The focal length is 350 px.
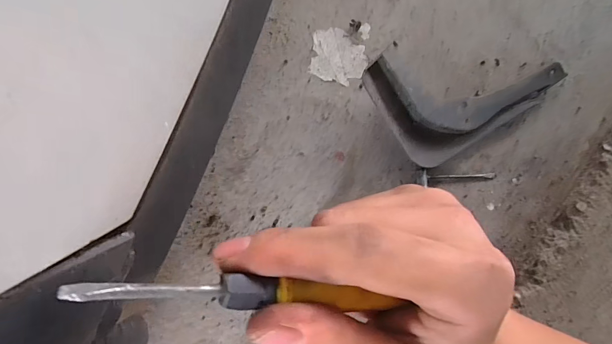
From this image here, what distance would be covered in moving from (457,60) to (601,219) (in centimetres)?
36.8

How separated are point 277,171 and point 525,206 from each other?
1.421 ft

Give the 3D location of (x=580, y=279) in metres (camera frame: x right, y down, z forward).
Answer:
(0.468, 0.184, 0.588)

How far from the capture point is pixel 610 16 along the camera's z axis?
0.639m

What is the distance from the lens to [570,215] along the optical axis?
0.600 m

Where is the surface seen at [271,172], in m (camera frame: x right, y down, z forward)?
(-0.058, 0.002, 0.602)

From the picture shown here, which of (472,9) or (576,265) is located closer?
(576,265)

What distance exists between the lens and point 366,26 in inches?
25.08

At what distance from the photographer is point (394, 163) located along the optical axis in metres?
0.608

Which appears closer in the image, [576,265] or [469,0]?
[576,265]

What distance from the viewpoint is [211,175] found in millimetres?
591

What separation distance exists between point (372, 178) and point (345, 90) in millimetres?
163

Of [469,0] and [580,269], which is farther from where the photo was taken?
[469,0]

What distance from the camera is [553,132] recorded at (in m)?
0.618

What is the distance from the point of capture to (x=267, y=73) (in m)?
0.620

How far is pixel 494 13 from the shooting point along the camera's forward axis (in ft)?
2.129

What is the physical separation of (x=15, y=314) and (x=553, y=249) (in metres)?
0.704

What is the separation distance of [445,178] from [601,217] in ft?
0.886

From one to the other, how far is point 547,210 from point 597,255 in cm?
11.6

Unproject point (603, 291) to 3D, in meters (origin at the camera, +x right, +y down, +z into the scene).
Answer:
(0.524, 0.211, 0.606)

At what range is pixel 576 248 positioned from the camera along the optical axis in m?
0.585
